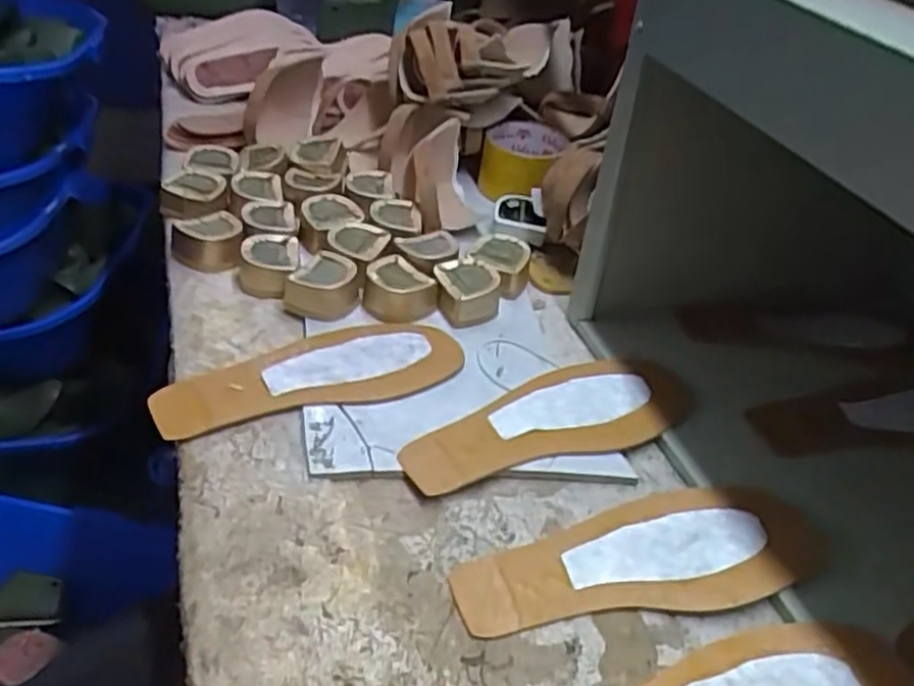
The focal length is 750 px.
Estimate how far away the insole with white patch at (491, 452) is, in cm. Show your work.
Edges: (397, 458), (686, 386)
Real span ~ 20.0 cm
Apparent span = sqrt((686 - 397)**2 + (458 - 386)**2) = 298 px
Depth = focal length * real span / apparent span = 750 * 20.0 / 298 = 50.3 cm
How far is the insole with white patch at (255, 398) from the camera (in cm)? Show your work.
Edges: (148, 406), (460, 346)
Real span ~ 21.7 cm
Apparent span = sqrt((460 - 148)**2 + (406 - 346)**2) = 318 px
Depth = focal length * real span / apparent span = 750 * 21.7 / 318 = 51.2 cm
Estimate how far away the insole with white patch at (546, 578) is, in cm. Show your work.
Edges: (449, 582), (816, 538)
Real span ~ 20.9 cm
Apparent span = sqrt((816 - 449)**2 + (582 - 538)**2) = 370 px
Depth = focal length * real span / apparent span = 750 * 20.9 / 370 = 42.4 cm
